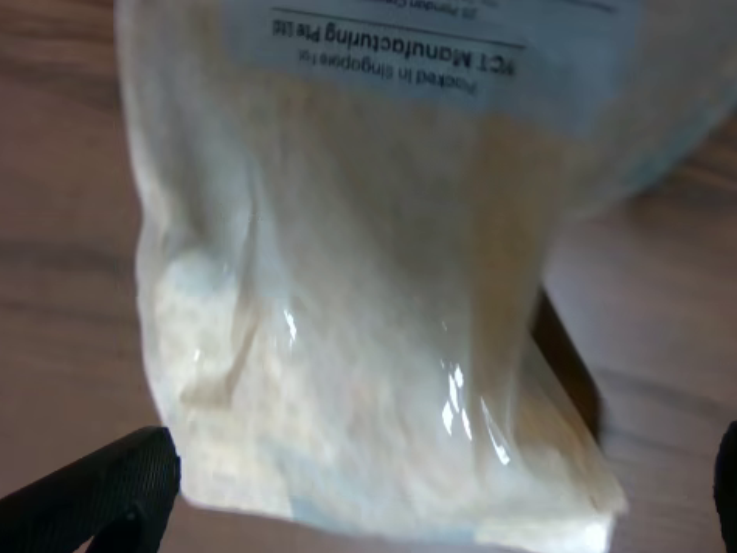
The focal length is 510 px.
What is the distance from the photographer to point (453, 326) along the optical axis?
9.7cm

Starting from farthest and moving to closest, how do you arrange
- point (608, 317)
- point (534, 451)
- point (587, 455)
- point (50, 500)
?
point (608, 317)
point (587, 455)
point (534, 451)
point (50, 500)

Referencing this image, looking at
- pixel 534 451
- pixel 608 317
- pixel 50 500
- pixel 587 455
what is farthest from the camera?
pixel 608 317

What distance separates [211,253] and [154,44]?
0.166 ft

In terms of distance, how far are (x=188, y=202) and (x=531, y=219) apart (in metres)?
0.089

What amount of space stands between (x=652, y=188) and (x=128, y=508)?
0.141 meters

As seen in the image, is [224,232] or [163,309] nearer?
[224,232]

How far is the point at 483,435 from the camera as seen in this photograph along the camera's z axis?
10.2 centimetres

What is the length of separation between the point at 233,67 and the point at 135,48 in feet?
0.117

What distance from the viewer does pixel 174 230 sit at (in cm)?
13.9

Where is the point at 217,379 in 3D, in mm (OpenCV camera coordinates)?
(-45, 31, 155)

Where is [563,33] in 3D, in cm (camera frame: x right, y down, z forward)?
(3.1, -3.9, 7.8)

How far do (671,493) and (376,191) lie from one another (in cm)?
15.7

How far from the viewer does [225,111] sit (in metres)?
0.113

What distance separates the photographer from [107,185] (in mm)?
158

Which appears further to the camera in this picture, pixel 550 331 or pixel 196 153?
pixel 550 331

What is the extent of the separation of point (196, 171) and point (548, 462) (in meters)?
0.107

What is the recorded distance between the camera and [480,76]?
0.081 metres

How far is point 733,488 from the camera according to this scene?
8.1 centimetres

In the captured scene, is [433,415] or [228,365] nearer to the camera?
[433,415]

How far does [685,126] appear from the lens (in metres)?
0.095

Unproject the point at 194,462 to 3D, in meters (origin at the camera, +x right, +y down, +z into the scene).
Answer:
(-0.062, 0.067, 0.187)

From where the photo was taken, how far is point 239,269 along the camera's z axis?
134 millimetres
